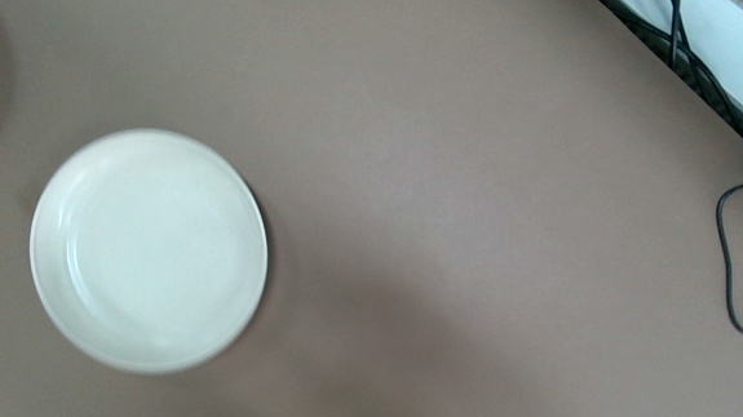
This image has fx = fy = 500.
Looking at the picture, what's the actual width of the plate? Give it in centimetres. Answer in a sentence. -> I'd estimate 19.8 cm.
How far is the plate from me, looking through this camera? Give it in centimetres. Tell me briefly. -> Looks like 43.2 cm.
